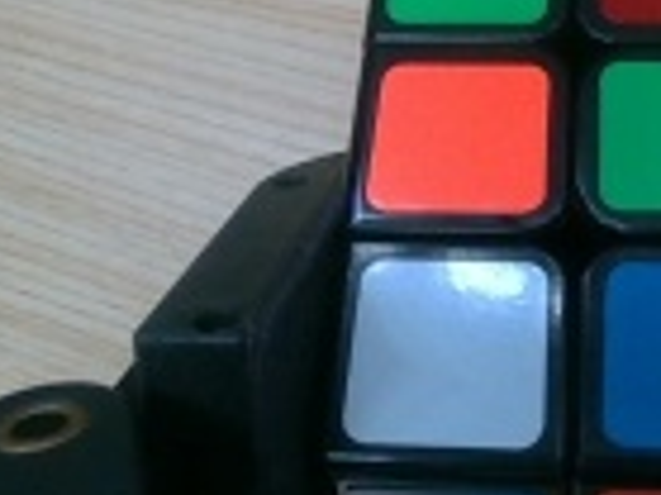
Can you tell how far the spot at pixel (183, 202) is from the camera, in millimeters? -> 163
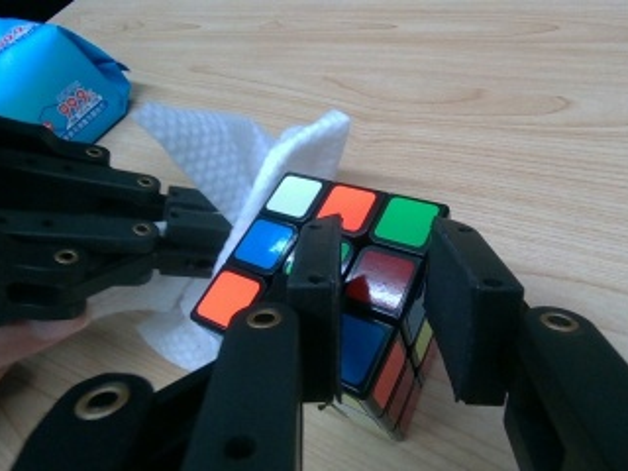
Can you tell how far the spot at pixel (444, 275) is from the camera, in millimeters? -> 83
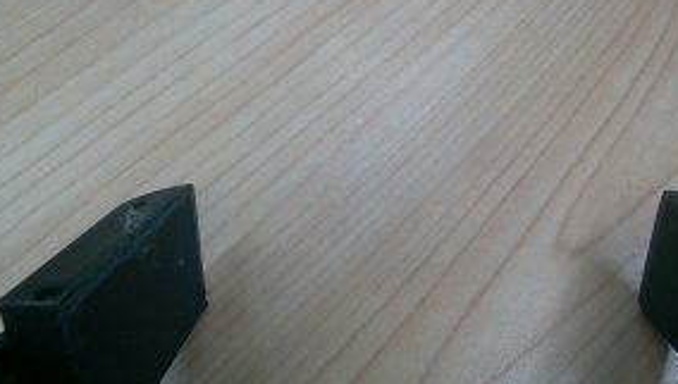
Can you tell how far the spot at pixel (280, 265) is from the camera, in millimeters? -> 101
